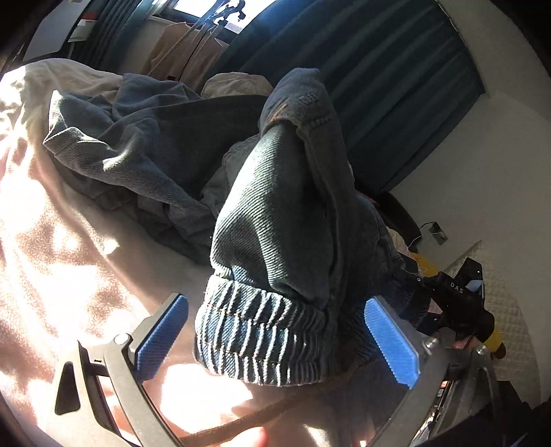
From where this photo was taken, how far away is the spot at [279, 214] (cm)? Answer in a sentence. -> As far as I can tell, the spot at [279, 214] is 9.8 centimeters from the camera.
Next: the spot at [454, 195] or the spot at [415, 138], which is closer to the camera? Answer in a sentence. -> Looking at the spot at [454, 195] and the spot at [415, 138], the camera sits closer to the spot at [454, 195].
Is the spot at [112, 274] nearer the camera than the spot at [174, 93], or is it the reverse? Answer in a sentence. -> From the camera's viewpoint, the closer of the spot at [112, 274] and the spot at [174, 93] is the spot at [112, 274].
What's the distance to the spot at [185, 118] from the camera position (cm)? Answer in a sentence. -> Along the camera's viewing axis, the spot at [185, 118] is 17.4 centimeters out.
